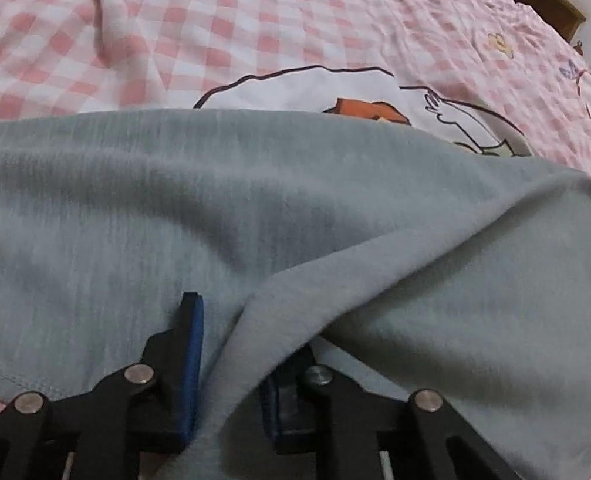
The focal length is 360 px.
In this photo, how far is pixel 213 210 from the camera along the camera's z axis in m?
0.13

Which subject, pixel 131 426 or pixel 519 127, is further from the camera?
pixel 519 127

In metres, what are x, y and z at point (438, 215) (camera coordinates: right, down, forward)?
(0.072, -0.011, 0.170)

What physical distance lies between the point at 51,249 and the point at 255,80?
17.2 cm

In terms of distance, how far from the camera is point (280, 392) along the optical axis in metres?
0.08

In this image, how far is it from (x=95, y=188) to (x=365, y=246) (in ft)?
0.34

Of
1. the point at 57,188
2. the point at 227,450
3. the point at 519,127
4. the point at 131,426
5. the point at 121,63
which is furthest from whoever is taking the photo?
the point at 519,127

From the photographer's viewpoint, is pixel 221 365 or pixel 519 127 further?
pixel 519 127

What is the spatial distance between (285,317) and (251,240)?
0.04 metres

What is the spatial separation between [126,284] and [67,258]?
24 mm

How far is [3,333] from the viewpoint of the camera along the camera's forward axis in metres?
0.09

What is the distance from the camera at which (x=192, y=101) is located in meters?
0.19

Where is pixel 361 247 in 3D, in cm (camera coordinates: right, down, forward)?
(2.4, 0.3, 12.9)

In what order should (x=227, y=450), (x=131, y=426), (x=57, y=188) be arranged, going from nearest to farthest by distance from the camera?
(x=131, y=426), (x=227, y=450), (x=57, y=188)

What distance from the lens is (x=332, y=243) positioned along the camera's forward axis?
0.464 ft

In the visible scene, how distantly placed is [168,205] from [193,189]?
0.01 meters

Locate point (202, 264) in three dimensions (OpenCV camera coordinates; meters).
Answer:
(-0.033, 0.009, 0.124)

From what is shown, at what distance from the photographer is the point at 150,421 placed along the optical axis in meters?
0.07

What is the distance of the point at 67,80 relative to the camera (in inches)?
6.69

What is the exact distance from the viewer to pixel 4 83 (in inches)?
5.78

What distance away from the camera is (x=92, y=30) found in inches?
7.48

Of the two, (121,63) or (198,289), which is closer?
(198,289)

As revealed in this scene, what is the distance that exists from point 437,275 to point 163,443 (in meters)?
0.12
